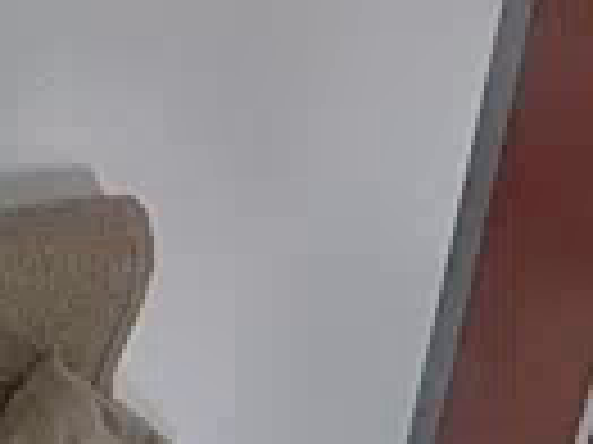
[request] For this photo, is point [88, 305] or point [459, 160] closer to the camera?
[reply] point [88, 305]
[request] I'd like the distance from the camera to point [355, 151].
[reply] 489 mm
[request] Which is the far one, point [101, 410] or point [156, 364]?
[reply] point [156, 364]
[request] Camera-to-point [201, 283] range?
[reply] 438 mm
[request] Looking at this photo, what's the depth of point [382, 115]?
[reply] 494 mm
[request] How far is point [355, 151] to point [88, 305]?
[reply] 178 mm
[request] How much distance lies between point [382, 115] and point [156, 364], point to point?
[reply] 163 mm
